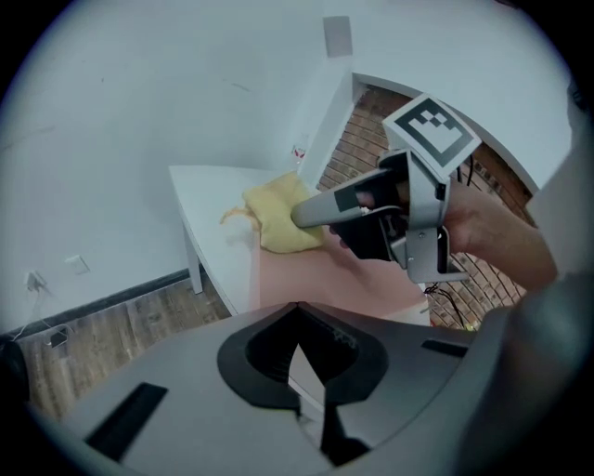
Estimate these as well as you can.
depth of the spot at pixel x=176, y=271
696mm
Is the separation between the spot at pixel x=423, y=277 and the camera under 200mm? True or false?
True
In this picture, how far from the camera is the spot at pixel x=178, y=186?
263mm
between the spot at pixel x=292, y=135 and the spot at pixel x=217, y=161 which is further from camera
The spot at pixel x=292, y=135
